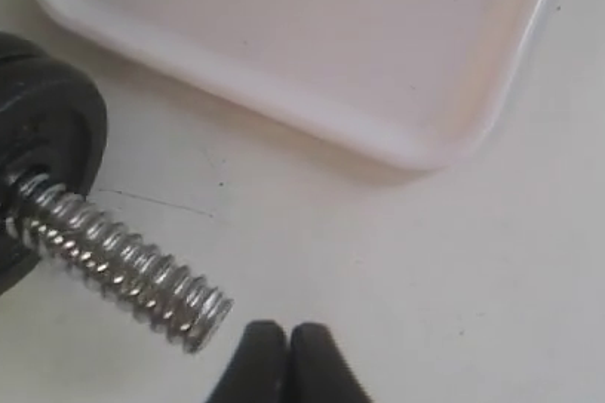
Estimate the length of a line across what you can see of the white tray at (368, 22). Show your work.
True span ~ 19.1 cm
Opposite edges: (80, 33), (530, 33)
Span in the image = 530 - 80 = 450 px
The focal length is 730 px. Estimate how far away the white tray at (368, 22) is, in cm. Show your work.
Distance = focal length * true span / span in the image = 730 * 19.1 / 450 = 31.0 cm
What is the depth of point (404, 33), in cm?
31.2
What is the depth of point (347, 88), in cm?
30.8
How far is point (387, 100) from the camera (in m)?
0.307
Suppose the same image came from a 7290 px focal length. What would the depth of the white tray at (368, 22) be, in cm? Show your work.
Distance = focal length * true span / span in the image = 7290 * 19.1 / 450 = 309.4 cm
